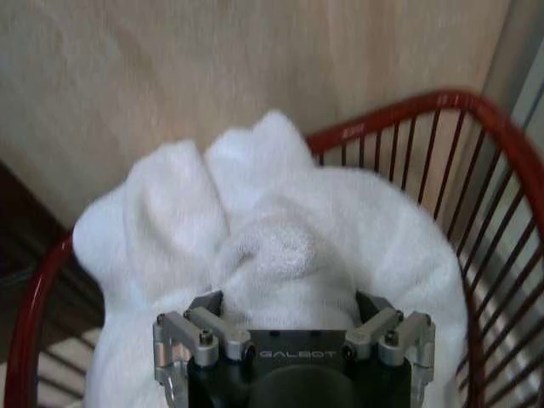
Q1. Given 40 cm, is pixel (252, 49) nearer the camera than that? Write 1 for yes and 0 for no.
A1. 1

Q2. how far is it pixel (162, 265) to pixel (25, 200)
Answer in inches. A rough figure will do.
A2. Roughly 8 in

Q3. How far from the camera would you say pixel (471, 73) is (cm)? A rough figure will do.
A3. Roughly 33 cm

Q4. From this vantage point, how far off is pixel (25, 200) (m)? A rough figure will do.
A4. Roughly 0.28 m

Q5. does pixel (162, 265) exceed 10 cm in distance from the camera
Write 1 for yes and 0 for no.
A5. 1

